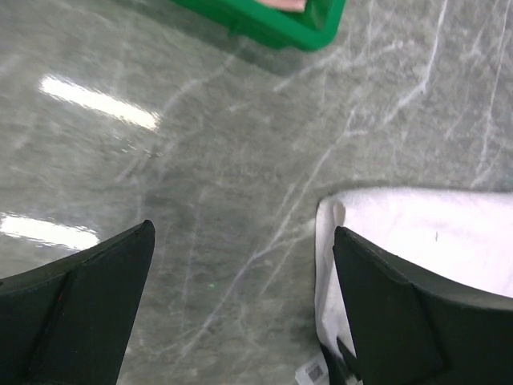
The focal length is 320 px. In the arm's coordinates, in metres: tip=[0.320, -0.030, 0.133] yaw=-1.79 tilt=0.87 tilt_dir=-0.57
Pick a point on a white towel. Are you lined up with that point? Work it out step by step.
White towel: at (454, 234)
Where the gripper would land if lowered vertically: (194, 204)
Offset right in the picture ≈ 0.285 m
Offset up in the picture ≈ -0.040 m
Picture right, in the arm's axes = (cos(yaw), sin(yaw)) = (cos(-1.79), sin(-1.79)) = (-0.217, -0.976)
Picture up, in the arm's axes = (-sin(yaw), cos(yaw)) = (0.976, -0.217)
Move = offset right × picture right + offset up × picture up = 0.285 × (-0.217, -0.976) + (-0.040) × (0.976, -0.217) = (-0.101, -0.269) m
New position = tip + move = (0.320, -0.030) + (-0.101, -0.269) = (0.219, -0.299) m
Distance to move = √((-0.101)² + (-0.269)²) = 0.287 m
Lined up (within 0.02 m)? 0.287 ≥ 0.02, so no
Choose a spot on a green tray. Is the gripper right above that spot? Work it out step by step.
Green tray: at (310, 30)
Where the gripper would land if lowered vertically: (194, 204)
Offset right in the picture ≈ 0.065 m
Offset up in the picture ≈ 0.125 m
Picture right, in the arm's axes = (cos(yaw), sin(yaw)) = (cos(-1.79), sin(-1.79)) = (-0.217, -0.976)
Picture up, in the arm's axes = (-sin(yaw), cos(yaw)) = (0.976, -0.217)
Move = offset right × picture right + offset up × picture up = 0.065 × (-0.217, -0.976) + 0.125 × (0.976, -0.217) = (0.108, -0.091) m
New position = tip + move = (0.320, -0.030) + (0.108, -0.091) = (0.428, -0.121) m
Distance to move = √(0.108² + (-0.091)²) = 0.141 m
Lined up (within 0.02 m)? 0.141 ≥ 0.02, so no
